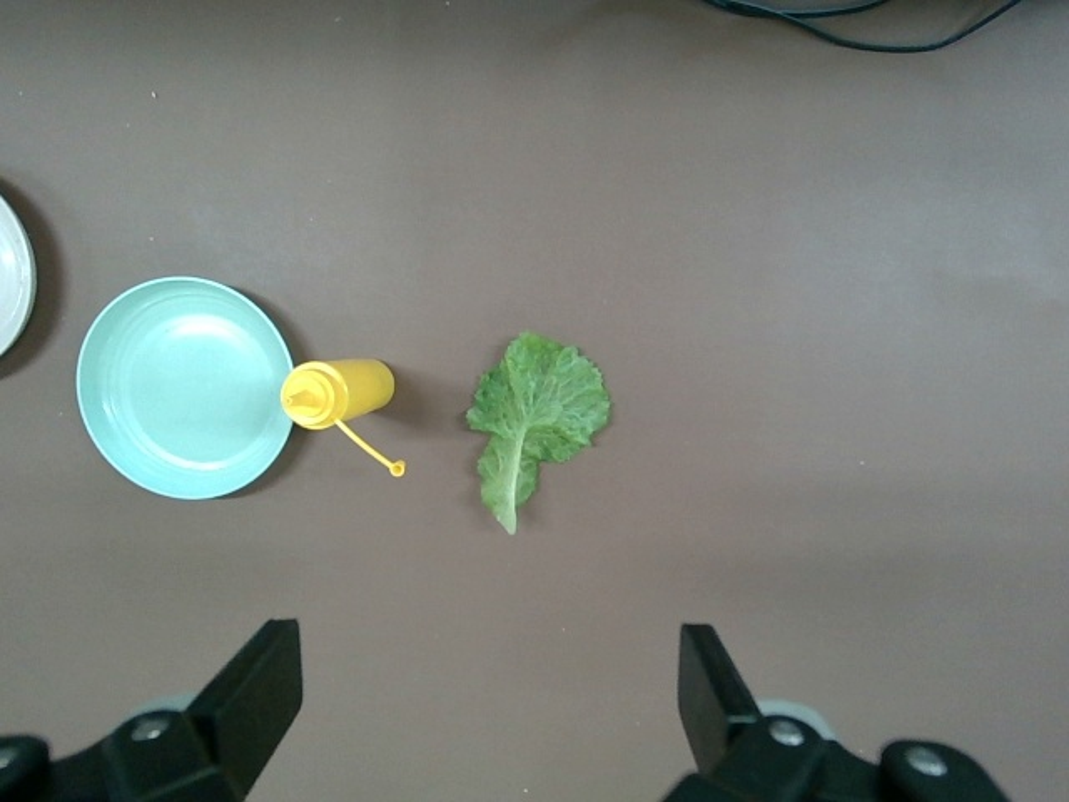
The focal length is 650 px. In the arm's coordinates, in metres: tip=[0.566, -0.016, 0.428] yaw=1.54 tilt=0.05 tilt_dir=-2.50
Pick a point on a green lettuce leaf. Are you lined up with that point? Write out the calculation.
Green lettuce leaf: at (535, 410)
Going straight down, the gripper lands at: (538, 436)
Gap right in the image ~ -0.002 m
Gap up in the image ~ 0.025 m
Image right, in the arm's axes = (cos(yaw), sin(yaw)) = (cos(1.54), sin(1.54)) = (0.031, 1.000)
Image up, in the arm's axes = (-sin(yaw), cos(yaw)) = (-1.000, 0.031)
Move = gap right * image right + gap up * image up = -0.002 * (0.031, 1.000) + 0.025 * (-1.000, 0.031) = (-0.025, -0.001) m
Goal = tip + move = (0.566, -0.016) + (-0.025, -0.001) = (0.541, -0.017) m
Length of the move = sqrt((-0.025)**2 + (-0.001)**2) = 0.025 m
Lined up (within 0.02 m)? 0.025 >= 0.02, so no
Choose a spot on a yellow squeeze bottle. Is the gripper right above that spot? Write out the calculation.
Yellow squeeze bottle: at (343, 393)
Going straight down, the gripper lands at: (538, 436)
Gap right in the image ~ -0.133 m
Gap up in the image ~ 0.048 m
Image right, in the arm's axes = (cos(yaw), sin(yaw)) = (cos(1.54), sin(1.54)) = (0.031, 1.000)
Image up, in the arm's axes = (-sin(yaw), cos(yaw)) = (-1.000, 0.031)
Move = gap right * image right + gap up * image up = -0.133 * (0.031, 1.000) + 0.048 * (-1.000, 0.031) = (-0.052, -0.132) m
Goal = tip + move = (0.566, -0.016) + (-0.052, -0.132) = (0.514, -0.148) m
Length of the move = sqrt((-0.052)**2 + (-0.132)**2) = 0.142 m
Lined up (within 0.02 m)? 0.142 >= 0.02, so no
